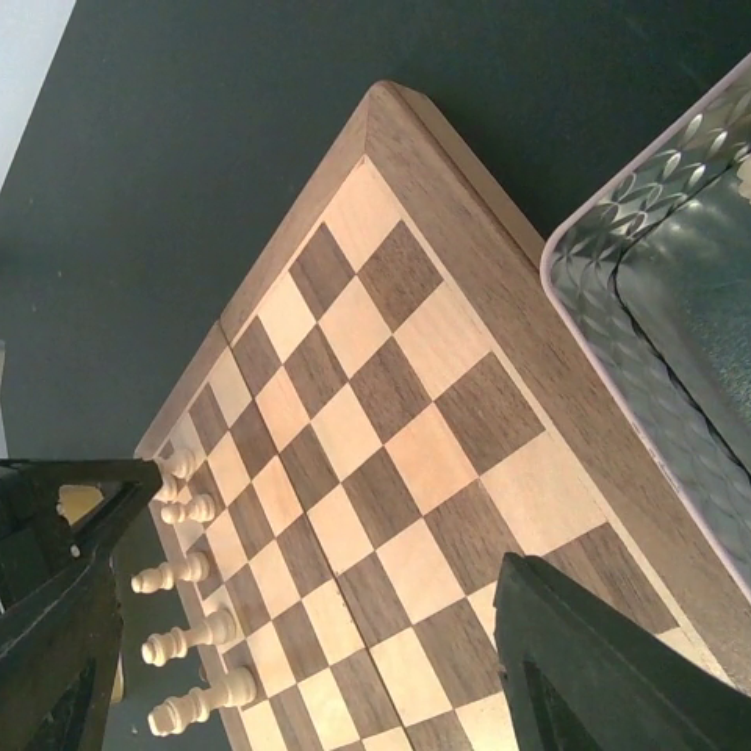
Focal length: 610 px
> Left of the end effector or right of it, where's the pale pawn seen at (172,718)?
left
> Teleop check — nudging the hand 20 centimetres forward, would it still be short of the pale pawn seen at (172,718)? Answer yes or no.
No
